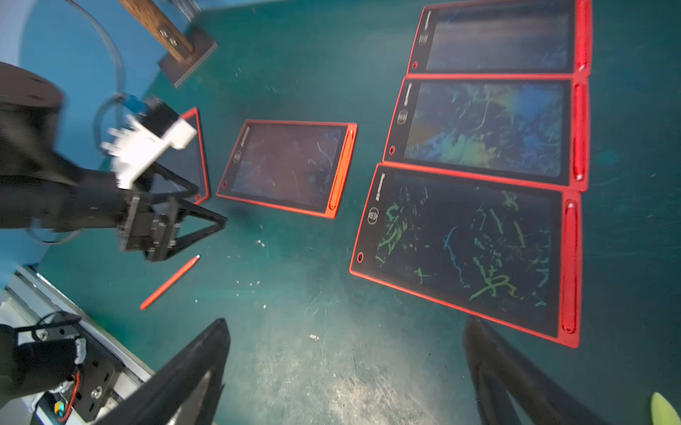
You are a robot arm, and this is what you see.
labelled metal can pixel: Not in the image
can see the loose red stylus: YES
